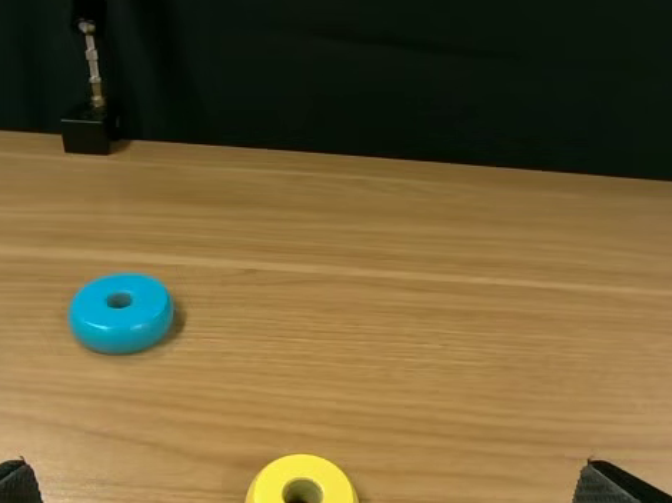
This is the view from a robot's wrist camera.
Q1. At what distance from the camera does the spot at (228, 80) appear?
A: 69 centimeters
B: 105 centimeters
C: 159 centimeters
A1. A

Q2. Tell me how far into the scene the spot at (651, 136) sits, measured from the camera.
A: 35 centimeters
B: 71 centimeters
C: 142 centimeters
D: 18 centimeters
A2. B

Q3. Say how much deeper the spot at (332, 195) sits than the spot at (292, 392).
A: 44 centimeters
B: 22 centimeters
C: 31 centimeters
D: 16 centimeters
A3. B

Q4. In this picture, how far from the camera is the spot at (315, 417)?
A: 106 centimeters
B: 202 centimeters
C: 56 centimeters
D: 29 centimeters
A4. D

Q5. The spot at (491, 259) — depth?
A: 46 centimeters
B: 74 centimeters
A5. A

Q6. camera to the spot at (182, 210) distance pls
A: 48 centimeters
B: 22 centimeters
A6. A

